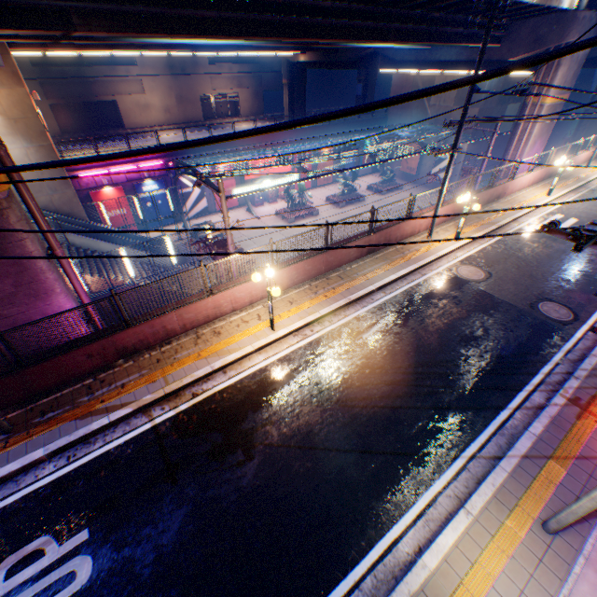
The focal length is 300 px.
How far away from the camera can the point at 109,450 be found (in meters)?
7.20

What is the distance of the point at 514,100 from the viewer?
34.7 meters

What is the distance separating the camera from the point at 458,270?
519 inches

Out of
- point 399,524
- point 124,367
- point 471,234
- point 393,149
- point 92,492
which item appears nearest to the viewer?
point 399,524

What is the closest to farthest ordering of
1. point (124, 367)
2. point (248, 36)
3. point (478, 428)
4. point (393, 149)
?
1. point (478, 428)
2. point (124, 367)
3. point (248, 36)
4. point (393, 149)

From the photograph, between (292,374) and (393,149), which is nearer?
(292,374)

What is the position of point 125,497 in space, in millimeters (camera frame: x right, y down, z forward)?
(-3714, 4274, 6406)

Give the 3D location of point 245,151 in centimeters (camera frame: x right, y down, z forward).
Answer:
(-484, -1350, 2742)

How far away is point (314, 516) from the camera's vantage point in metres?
6.11

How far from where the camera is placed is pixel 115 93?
38844 millimetres

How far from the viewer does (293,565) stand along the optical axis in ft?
18.1

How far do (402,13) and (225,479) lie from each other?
20873mm

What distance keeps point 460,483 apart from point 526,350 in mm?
5373

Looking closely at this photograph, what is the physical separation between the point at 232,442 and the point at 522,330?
10063 millimetres

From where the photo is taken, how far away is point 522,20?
1906cm

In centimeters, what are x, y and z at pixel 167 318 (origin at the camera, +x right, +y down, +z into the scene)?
(-408, 62, 928)

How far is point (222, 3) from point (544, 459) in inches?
669

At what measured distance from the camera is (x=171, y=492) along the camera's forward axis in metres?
6.47

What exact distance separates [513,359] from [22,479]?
1328 centimetres

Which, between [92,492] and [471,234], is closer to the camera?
[92,492]

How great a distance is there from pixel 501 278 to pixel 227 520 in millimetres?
13223

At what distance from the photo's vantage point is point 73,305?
9.17 m
